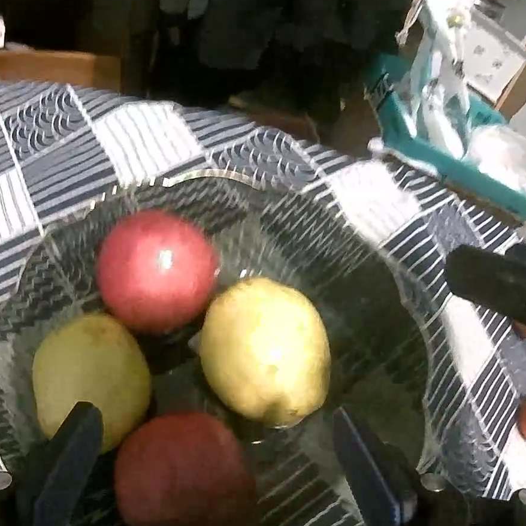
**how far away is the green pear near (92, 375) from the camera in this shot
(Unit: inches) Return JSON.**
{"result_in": 6.2}

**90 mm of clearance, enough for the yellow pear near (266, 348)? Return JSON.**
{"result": true}

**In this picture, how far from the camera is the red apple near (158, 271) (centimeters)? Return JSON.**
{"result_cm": 18.2}

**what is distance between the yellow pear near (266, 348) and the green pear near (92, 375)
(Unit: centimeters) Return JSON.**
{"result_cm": 8.1}

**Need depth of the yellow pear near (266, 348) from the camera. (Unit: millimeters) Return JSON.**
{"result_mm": 172}

